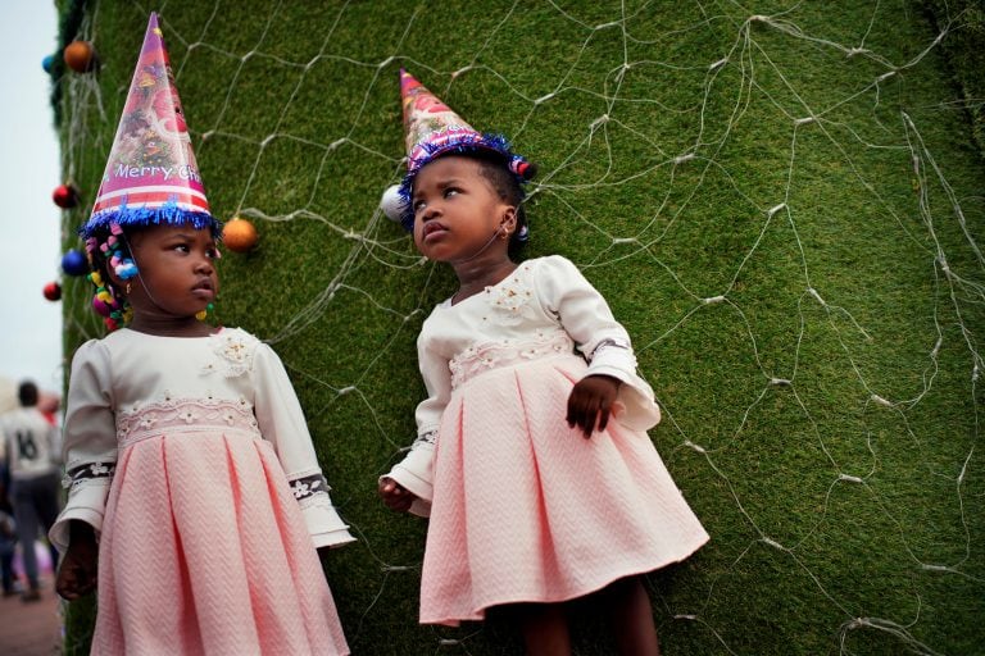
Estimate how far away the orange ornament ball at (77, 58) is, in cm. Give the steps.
Edges: (79, 39), (79, 73)
Real span ≈ 9.0 cm
Span in pixels = 73 - 39 = 34 px
Focal length ≈ 780 px
Depth = focal length × real span / span in pixels = 780 × 9.0 / 34 = 206.5 cm
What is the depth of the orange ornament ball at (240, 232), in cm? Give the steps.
Edges: (222, 235), (257, 234)
Real span ≈ 7.8 cm
Span in pixels = √((257 - 222)² + (235 - 234)²) = 35 px
Depth = focal length × real span / span in pixels = 780 × 7.8 / 35 = 173.8 cm
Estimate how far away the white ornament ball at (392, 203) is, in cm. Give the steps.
Edges: (394, 184), (394, 222)
Real span ≈ 7.2 cm
Span in pixels = 222 - 184 = 38 px
Depth = focal length × real span / span in pixels = 780 × 7.2 / 38 = 147.8 cm
